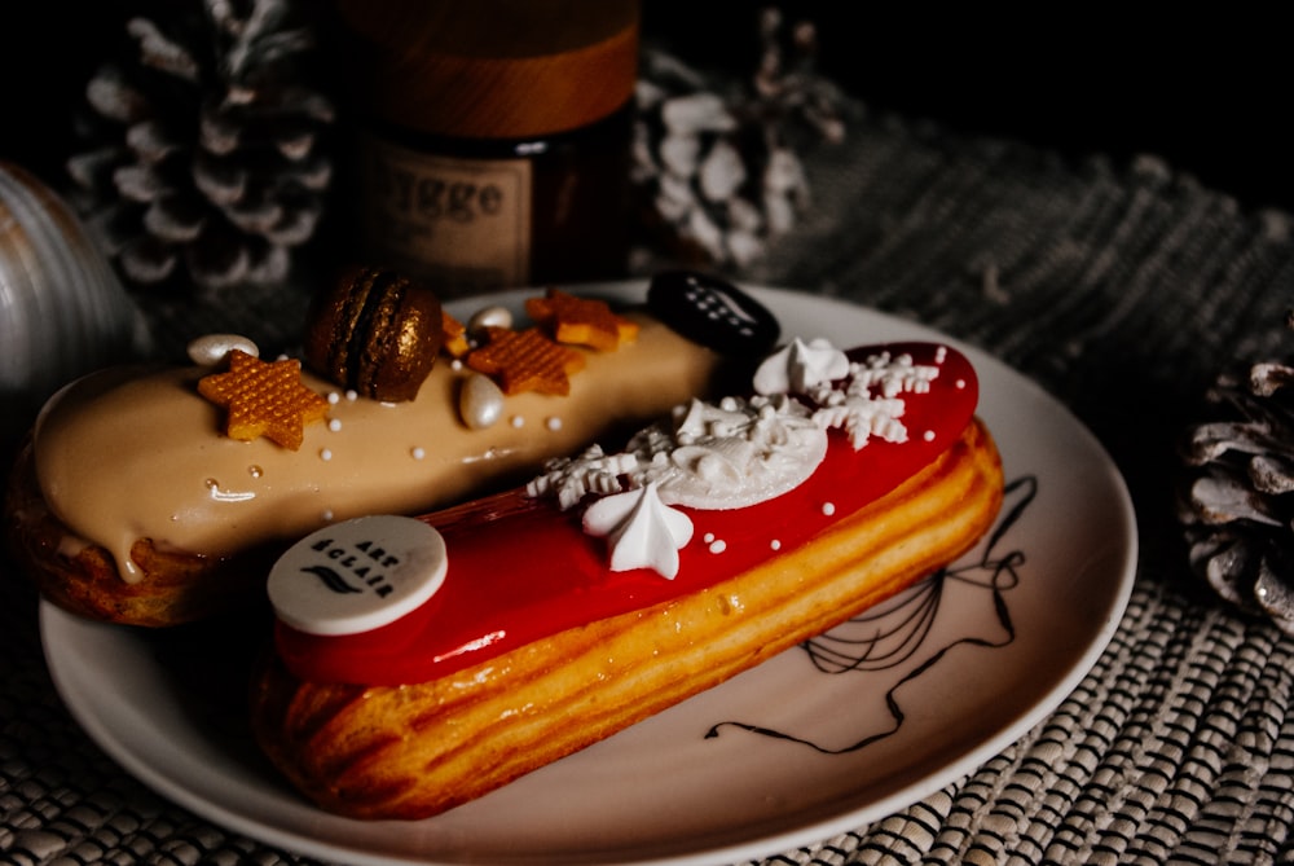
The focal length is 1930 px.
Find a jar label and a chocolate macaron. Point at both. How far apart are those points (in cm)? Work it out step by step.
Jar label: pixel (447, 216), depth ≈ 43.5 cm
Chocolate macaron: pixel (375, 333), depth ≈ 35.6 cm
Gap in the image plane ≈ 3.1 cm
Depth gap = 43.5 - 35.6 = 7.9 cm
Total distance = sqrt(gap in the image plane^2 + depth gap^2) = sqrt(3.1^2 + 7.9^2) = 8.5 cm
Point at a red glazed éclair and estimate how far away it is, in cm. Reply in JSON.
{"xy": [630, 584], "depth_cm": 33.2}
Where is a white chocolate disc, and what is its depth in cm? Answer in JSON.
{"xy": [357, 575], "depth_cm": 31.7}
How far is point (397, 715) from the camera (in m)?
0.317
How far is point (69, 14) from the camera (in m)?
0.505
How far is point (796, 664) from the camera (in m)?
0.364
